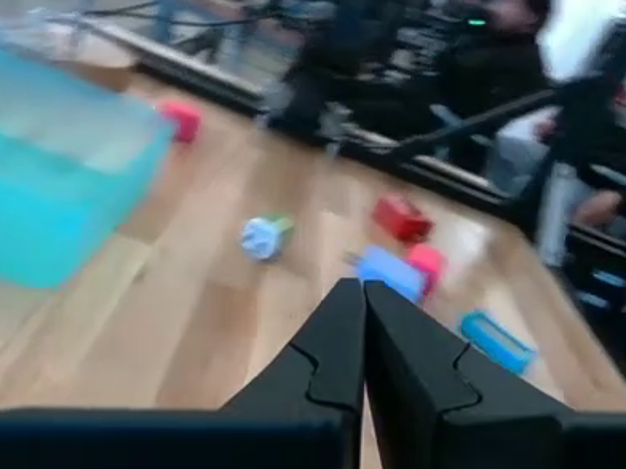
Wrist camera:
If the right side of the image is trimmed away right up to the gripper, is the small pink block at (427,259) removed? Answer: yes
If a printed copy of the photo were rotated by 180 degrees once, where would the small pink block at (427,259) be, left or right? Answer: left
